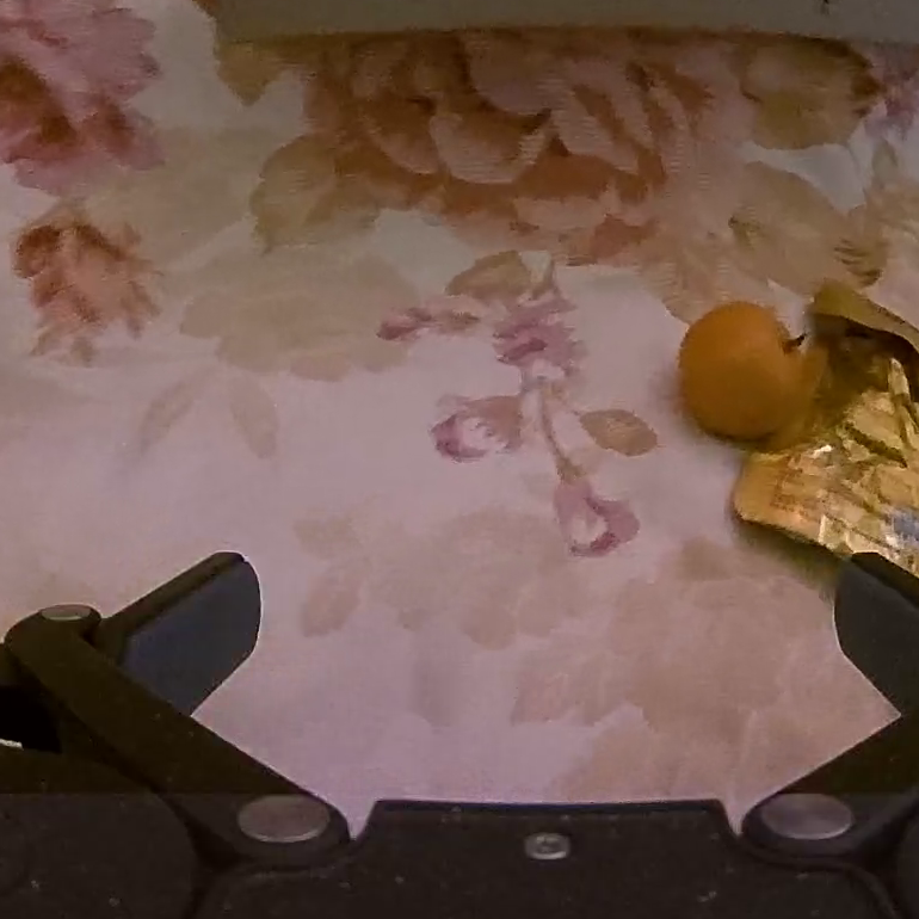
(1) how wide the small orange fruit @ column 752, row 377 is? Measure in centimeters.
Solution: About 3.6 centimeters
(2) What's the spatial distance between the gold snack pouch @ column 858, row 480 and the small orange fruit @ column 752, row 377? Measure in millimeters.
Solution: About 38 millimeters
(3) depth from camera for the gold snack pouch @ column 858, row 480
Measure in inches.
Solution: About 8.5 inches
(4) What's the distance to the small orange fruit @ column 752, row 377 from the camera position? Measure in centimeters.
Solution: About 22.1 centimeters
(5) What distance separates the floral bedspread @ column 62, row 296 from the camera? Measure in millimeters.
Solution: About 216 millimeters
